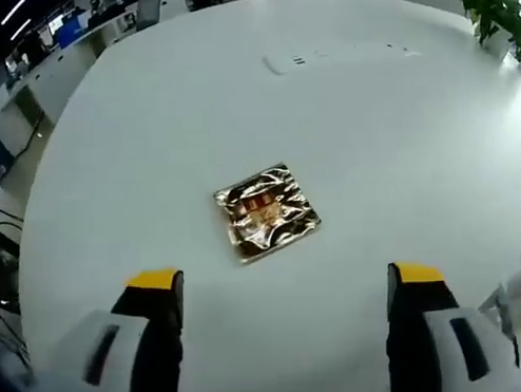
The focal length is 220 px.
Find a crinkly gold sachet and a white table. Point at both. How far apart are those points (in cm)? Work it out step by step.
Crinkly gold sachet: pixel (266, 225), depth: about 15.5 cm
White table: pixel (381, 125), depth: about 21.2 cm
Gap in the image plane: about 14.3 cm
Depth gap = 21.2 - 15.5 = 5.7 cm
Total distance = sqrt(gap in the image plane^2 + depth gap^2) = sqrt(14.3^2 + 5.7^2) = 15.4 cm
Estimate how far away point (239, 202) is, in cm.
16.7
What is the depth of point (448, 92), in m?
0.254
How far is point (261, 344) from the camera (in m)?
0.106
